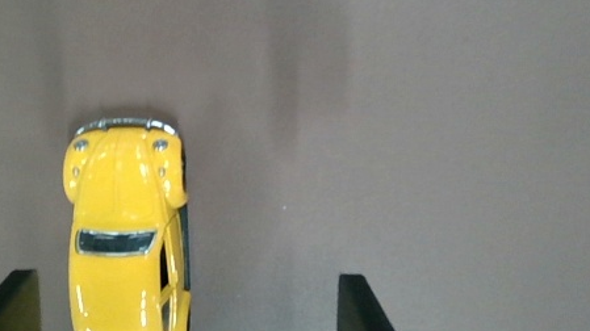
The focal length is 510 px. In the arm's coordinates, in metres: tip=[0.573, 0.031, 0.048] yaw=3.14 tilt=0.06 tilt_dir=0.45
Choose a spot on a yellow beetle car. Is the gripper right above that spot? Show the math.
Yellow beetle car: pixel (125, 163)
Going straight down, the gripper lands at: (204, 234)
Offset right in the picture ≈ -0.025 m
Offset up in the picture ≈ 0.035 m
Picture right, in the arm's axes = (cos(yaw), sin(yaw)) = (cos(3.14), sin(3.14)) = (-1.000, 0.002)
Picture up, in the arm's axes = (-sin(yaw), cos(yaw)) = (-0.002, -1.000)
Move = offset right × picture right + offset up × picture up = -0.025 × (-1.000, 0.002) + 0.035 × (-0.002, -1.000) = (0.025, -0.035) m
Goal = tip + move = (0.573, 0.031) + (0.025, -0.035) = (0.598, -0.004) m
Distance to move = √(0.025² + (-0.035)²) = 0.043 m
Lined up (within 0.02 m)? 0.043 ≥ 0.02, so no
